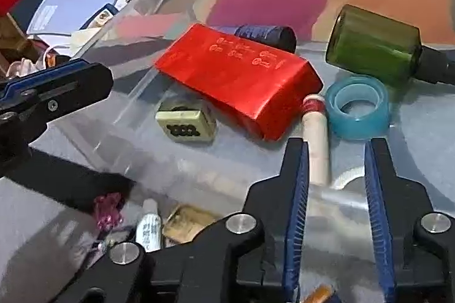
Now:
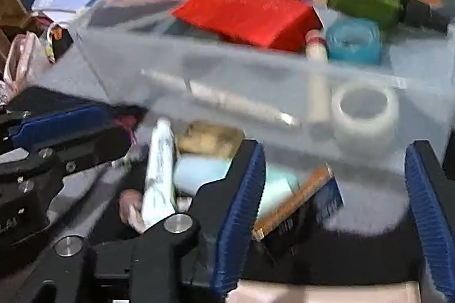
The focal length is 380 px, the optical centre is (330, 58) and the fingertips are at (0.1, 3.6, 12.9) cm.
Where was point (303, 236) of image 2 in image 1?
out of view
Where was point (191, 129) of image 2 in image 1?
[178, 214]
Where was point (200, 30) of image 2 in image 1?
[184, 90]
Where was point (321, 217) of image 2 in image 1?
out of view
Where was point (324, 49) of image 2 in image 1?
[324, 119]
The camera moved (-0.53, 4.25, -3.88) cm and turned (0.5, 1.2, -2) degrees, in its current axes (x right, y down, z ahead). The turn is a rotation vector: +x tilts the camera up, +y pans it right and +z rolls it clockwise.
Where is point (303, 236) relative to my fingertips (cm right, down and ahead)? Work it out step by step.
Same point in image 1: out of view, so can't triangulate
Depth ~ 17.0 cm
Right of the camera ~ -1.3 cm
Down from the camera ~ 8.7 cm
From the fingertips = (right, down, depth) - fingertips = (-1.3, 8.7, 17.0) - (0.1, 3.6, 12.9) = (-1.4, 5.1, 4.1) cm
Between the fingers? no
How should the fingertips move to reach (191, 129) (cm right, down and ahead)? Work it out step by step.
Same point in image 1: (178, 214)
Lens distortion: too large to triangulate
Depth ~ 22.9 cm
Right of the camera ~ -9.0 cm
Down from the camera ~ 4.5 cm
From the fingertips = (right, down, depth) - fingertips = (-9.0, 4.5, 22.9) - (0.1, 3.6, 12.9) = (-9.1, 0.9, 10.0) cm
Between the fingers? no
